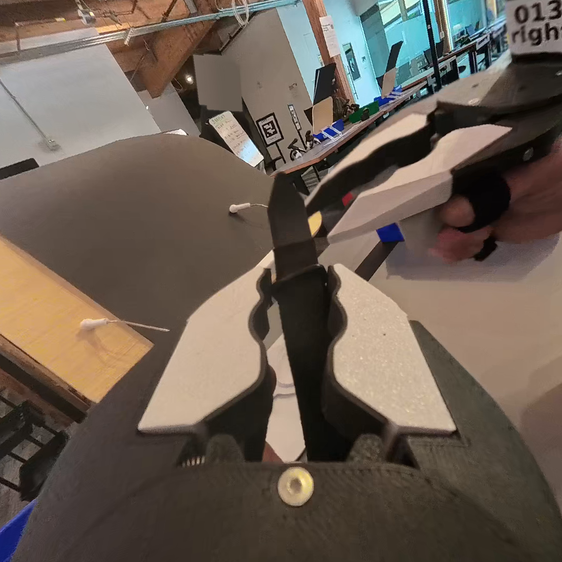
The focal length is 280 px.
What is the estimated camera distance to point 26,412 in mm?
1605

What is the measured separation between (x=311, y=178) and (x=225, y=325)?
159.87 inches

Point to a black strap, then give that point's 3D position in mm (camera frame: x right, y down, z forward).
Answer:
(291, 218), at (5, -30, 136)

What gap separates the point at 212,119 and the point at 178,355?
69.18 inches

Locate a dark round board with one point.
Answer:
[126, 211]

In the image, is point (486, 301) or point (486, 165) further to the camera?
point (486, 301)

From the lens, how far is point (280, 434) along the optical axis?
320mm

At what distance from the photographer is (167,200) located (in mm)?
352

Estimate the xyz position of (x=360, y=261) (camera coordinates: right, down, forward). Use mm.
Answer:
(163, -40, 565)

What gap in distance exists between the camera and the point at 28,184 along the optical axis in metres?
0.367

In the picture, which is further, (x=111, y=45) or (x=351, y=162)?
(x=111, y=45)

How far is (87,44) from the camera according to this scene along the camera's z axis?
3746mm

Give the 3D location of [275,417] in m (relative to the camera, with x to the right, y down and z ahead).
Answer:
(-0.007, 0.170, 0.344)

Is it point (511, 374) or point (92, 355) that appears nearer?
point (92, 355)

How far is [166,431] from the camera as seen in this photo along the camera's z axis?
62mm

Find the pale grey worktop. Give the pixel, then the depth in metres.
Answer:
[488,337], 0.295 metres

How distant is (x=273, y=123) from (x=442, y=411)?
156.68 inches

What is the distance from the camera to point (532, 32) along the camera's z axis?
15.0 cm

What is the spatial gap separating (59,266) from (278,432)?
0.919 ft

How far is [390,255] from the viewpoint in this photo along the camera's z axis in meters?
0.528
